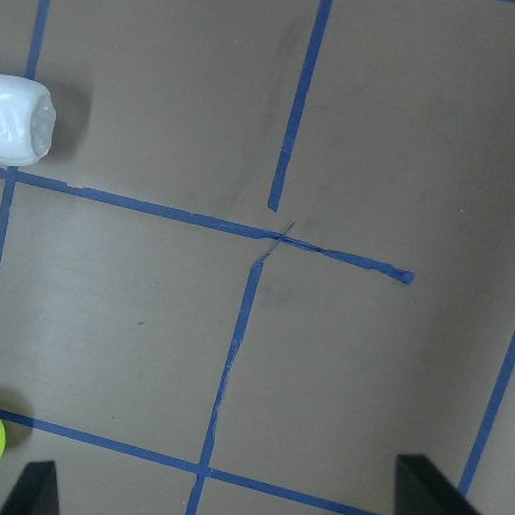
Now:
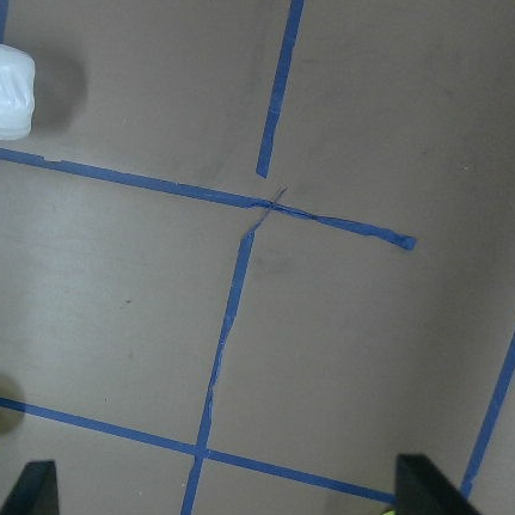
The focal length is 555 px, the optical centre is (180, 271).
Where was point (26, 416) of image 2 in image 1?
[35, 431]
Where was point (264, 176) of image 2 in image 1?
[275, 210]
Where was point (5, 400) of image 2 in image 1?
[15, 416]
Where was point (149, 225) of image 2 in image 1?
[164, 251]
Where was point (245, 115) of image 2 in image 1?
[259, 153]
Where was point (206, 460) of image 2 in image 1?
[207, 479]
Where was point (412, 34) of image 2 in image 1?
[415, 87]
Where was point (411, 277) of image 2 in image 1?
[408, 310]
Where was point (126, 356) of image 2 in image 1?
[135, 376]
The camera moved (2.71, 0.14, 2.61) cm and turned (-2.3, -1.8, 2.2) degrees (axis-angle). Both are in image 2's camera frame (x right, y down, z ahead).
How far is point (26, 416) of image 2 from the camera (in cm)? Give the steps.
In image 1: (35, 431)
Lens distortion: small
Corrected for the turn = (35, 431) rotated by (2.3, 1.8, -2.2) degrees = (61, 411)
Disparity in x = 61 − 26 = 35 px
Pixels from centre = 61 − 180 = -119 px
Depth = (focal length × move right − pixels from centre × move ahead) ÷ disparity = (555 × 2.71 − (-119) × 2.61) ÷ 35 = (1504.05 − (-310.59)) ÷ 35 = 1814.64 ÷ 35 = 51.8 cm
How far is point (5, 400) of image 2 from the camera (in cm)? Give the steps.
In image 1: (15, 416)
Lens distortion: small
Corrected for the turn = (15, 416) rotated by (2.3, 1.8, -2.2) degrees = (40, 397)
Disparity in x = 40 − 5 = 35 px
Pixels from centre = 40 − 180 = -140 px
Depth = (focal length × move right − pixels from centre × move ahead) ÷ disparity = (555 × 2.71 − (-140) × 2.61) ÷ 35 = (1504.05 − (-365.4)) ÷ 35 = 1869.45 ÷ 35 = 53.4 cm
